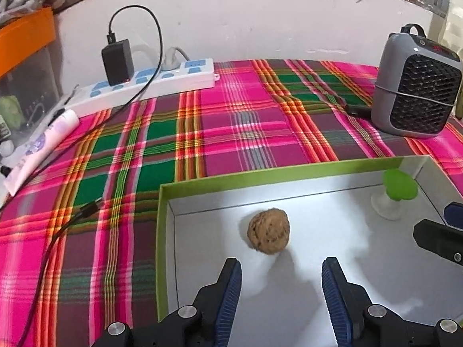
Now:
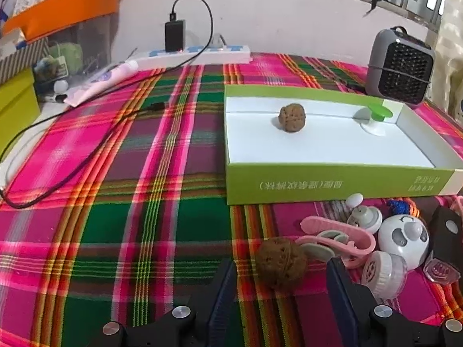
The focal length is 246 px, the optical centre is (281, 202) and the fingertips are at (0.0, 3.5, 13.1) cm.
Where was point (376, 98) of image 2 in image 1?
[389, 143]
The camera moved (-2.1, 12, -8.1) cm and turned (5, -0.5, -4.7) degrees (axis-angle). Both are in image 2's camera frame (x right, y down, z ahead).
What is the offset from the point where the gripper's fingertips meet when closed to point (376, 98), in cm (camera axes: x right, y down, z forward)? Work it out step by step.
In image 1: (389, 143)
Lens distortion: too large to triangulate
Depth: about 27.6 cm
Right of the camera: about 12.1 cm
Down from the camera: about -13.3 cm
Offset = (right, down, depth) - fingertips = (12.1, -13.3, 27.6) - (0.0, 3.5, 13.1) = (12.1, -16.8, 14.5) cm
Is that point where the fingertips would close? no
